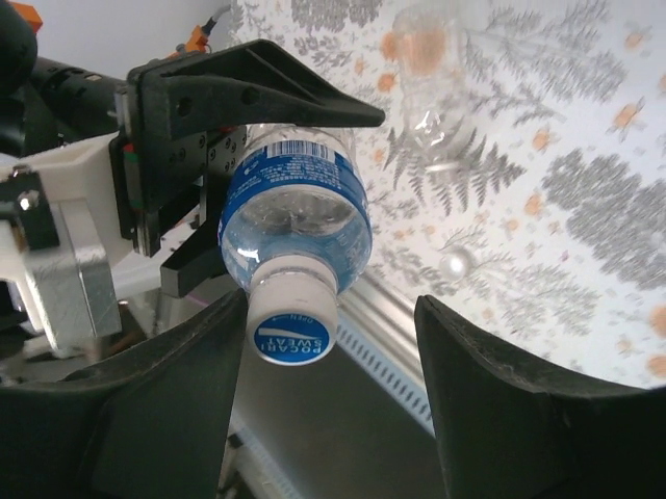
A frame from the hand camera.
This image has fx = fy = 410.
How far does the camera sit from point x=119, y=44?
60.7 centimetres
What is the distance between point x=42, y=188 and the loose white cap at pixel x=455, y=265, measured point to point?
38.2 centimetres
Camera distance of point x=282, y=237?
15.0 centimetres
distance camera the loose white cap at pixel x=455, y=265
43.7 centimetres
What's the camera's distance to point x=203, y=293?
78.5 centimetres
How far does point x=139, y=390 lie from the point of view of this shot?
6.8 centimetres
